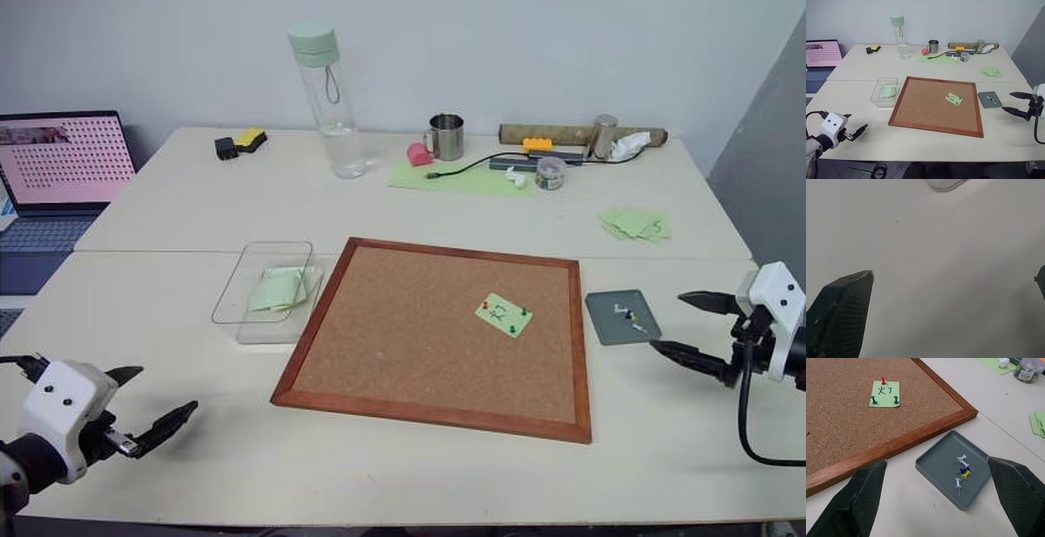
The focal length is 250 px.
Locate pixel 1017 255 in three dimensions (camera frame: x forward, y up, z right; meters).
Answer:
(0.138, 0.007, 0.054)

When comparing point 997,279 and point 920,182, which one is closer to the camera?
point 997,279

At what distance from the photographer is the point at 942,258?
15.6 cm

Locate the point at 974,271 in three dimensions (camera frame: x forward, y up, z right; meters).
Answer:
(0.144, -0.002, 0.029)

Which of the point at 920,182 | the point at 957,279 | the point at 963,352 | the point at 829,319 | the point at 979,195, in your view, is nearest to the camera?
the point at 829,319

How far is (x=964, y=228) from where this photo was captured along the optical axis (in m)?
0.16

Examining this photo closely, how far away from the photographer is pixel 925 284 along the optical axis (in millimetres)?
150

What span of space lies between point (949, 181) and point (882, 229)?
60 mm

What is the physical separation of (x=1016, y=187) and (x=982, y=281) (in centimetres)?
7.3

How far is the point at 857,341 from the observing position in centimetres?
8.6

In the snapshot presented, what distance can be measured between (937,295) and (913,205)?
0.07m

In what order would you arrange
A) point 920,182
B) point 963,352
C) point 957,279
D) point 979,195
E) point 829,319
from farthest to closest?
point 920,182 > point 979,195 > point 957,279 > point 963,352 > point 829,319

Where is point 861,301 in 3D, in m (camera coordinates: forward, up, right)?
(0.089, -0.012, -0.023)

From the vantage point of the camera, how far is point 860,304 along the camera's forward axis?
3.46 inches

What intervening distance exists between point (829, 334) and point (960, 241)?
110mm

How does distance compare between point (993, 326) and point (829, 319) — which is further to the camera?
point (993, 326)

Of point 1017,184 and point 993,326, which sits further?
point 1017,184

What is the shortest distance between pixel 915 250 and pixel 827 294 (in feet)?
0.32

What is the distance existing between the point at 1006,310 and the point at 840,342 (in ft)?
0.27

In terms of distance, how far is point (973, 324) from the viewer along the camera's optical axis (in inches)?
4.99

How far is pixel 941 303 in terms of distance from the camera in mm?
140

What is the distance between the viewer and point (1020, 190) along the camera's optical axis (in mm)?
159

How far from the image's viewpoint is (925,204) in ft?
0.59
